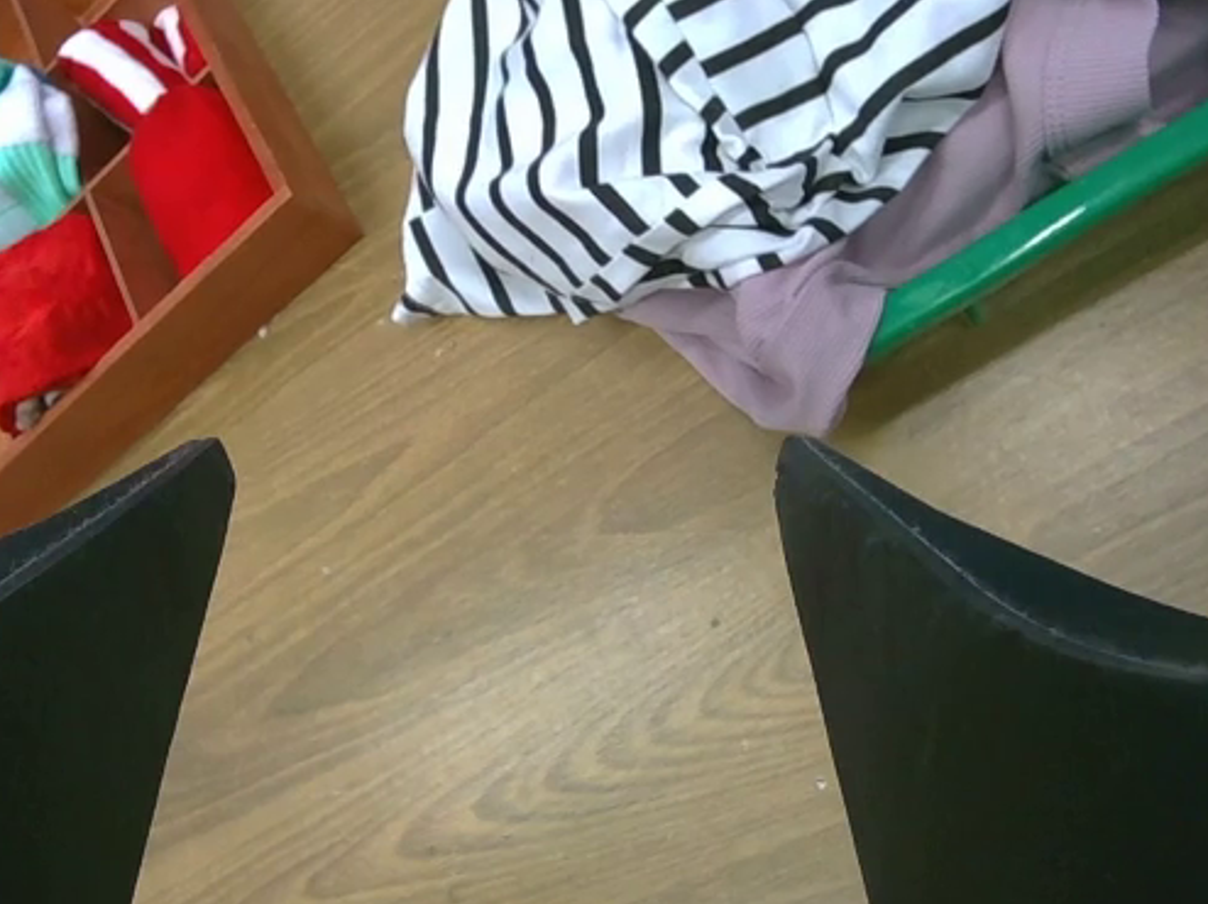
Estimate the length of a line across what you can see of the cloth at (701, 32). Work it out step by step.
True size ~ 18.0 cm
Edges: (438, 32), (998, 32)
Size in the image = 998 - 438 = 560 px
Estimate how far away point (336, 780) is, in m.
0.361
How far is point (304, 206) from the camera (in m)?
0.386
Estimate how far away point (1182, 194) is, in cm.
28.4
